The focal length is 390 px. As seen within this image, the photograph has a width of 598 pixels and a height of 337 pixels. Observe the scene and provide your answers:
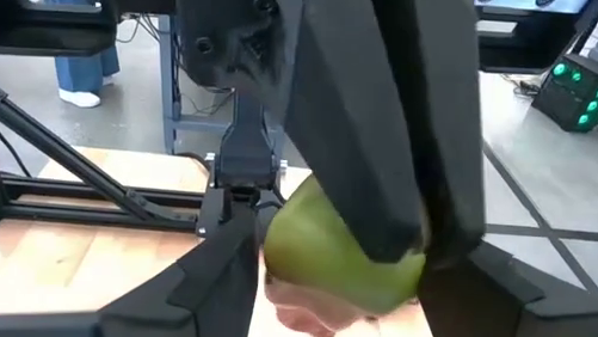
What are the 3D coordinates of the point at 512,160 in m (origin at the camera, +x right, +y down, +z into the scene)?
(1.473, -0.054, 2.649)

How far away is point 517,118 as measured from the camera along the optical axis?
322.9 cm

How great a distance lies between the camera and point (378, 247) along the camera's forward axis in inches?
2.43

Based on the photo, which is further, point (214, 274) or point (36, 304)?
point (36, 304)

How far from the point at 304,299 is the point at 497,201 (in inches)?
96.53

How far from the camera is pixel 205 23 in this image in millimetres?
96

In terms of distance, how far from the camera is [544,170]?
8.542 feet

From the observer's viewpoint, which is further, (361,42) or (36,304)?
(36,304)

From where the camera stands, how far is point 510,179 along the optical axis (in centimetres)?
244.6

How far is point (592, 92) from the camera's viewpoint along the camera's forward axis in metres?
3.064

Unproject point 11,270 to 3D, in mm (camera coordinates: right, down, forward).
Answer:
(-377, 134, 505)

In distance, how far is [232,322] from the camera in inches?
2.93

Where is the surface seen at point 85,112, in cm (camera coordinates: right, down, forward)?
(-127.8, -33.2, 230.4)

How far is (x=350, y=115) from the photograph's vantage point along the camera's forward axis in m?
0.060

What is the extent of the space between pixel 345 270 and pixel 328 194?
0.021m

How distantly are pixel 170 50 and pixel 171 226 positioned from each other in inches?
51.32

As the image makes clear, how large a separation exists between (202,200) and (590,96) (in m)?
3.570

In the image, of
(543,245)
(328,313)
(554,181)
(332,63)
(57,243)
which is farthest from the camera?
(554,181)

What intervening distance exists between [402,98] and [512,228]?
2321 mm

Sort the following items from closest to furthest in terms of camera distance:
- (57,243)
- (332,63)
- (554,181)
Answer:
(332,63) < (57,243) < (554,181)

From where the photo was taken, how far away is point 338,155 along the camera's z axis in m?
0.064

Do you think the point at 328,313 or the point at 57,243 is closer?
the point at 328,313

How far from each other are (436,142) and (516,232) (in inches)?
90.75
